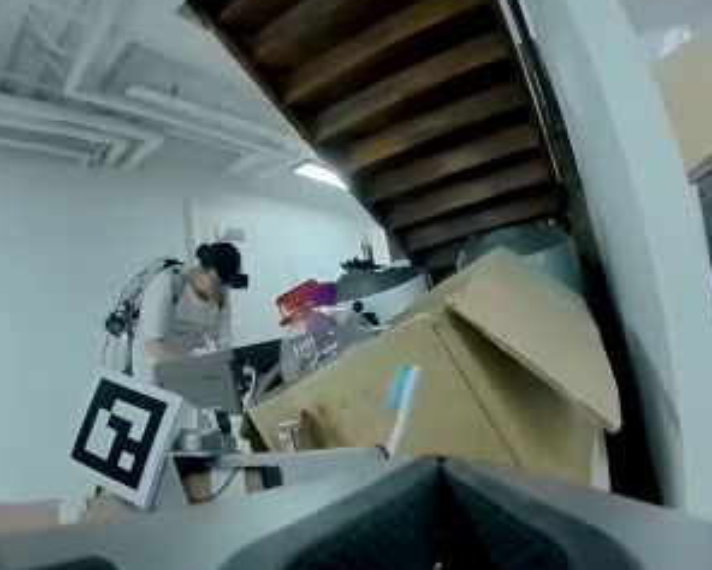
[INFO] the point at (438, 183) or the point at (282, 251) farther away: point at (282, 251)
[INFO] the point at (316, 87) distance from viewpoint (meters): 1.83
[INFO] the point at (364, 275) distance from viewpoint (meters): 1.70
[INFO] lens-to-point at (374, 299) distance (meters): 1.64
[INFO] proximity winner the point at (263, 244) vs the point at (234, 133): point at (234, 133)
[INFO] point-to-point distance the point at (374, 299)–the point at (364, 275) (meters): 0.13
